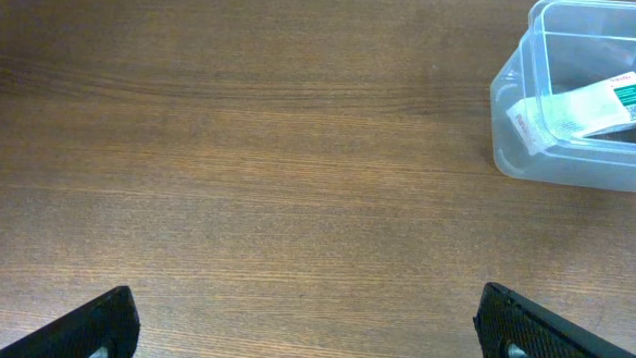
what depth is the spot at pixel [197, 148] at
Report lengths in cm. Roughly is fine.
35 cm.

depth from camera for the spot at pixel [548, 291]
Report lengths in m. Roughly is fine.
0.31 m.

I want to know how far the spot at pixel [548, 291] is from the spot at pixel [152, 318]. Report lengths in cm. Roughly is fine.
34 cm.

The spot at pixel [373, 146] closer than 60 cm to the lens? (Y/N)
Y.

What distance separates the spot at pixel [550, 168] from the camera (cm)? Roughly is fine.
31 cm.

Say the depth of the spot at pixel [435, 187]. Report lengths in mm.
339 mm.

